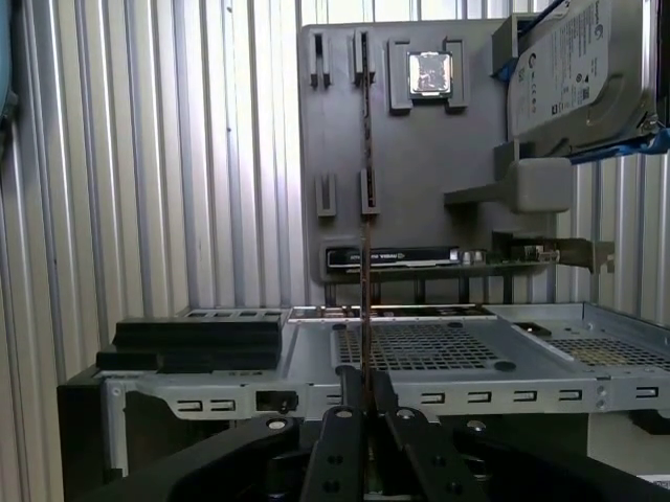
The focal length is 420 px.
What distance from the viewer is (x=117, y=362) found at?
0.670ft

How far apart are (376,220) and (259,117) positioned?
13.0 cm

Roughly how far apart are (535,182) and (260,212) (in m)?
0.217

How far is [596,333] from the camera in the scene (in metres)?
0.316

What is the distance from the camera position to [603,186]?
355 mm

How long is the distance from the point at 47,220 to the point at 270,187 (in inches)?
7.52

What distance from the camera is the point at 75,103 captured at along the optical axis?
1.112 feet

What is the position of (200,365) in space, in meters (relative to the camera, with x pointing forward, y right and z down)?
(0.207, -0.068, 0.055)

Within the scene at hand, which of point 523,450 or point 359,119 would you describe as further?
point 359,119

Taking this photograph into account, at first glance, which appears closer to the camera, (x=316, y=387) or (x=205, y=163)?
(x=316, y=387)

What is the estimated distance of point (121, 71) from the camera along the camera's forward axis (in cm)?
33.8

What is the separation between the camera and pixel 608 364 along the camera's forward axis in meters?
0.251

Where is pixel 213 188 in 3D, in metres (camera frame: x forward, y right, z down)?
(0.348, -0.104, -0.057)

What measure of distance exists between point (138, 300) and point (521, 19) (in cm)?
37.7

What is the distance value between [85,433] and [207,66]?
283 mm

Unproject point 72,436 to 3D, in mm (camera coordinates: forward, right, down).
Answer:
(190, -122, 84)

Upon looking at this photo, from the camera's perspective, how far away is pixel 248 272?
354 millimetres

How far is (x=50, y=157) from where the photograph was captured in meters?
0.342

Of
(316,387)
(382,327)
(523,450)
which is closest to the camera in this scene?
(523,450)

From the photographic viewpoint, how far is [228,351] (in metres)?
0.209

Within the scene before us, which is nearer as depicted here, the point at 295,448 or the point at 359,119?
the point at 295,448

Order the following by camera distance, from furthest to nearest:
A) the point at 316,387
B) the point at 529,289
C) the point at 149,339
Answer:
the point at 529,289, the point at 149,339, the point at 316,387

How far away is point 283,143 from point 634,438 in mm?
306
